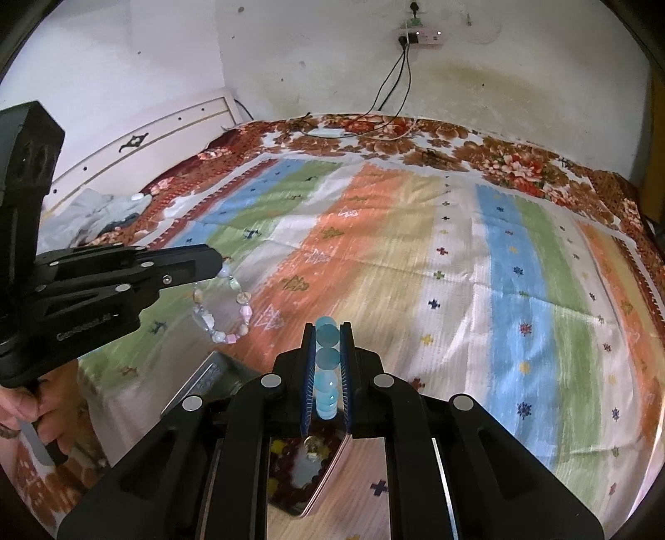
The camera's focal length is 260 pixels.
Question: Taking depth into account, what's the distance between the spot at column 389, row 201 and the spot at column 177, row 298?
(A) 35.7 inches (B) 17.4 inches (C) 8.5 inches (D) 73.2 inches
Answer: B

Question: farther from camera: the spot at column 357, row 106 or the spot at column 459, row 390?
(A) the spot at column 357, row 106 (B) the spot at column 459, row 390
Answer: A

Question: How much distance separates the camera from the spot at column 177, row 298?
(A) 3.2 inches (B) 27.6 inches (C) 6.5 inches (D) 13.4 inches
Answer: D

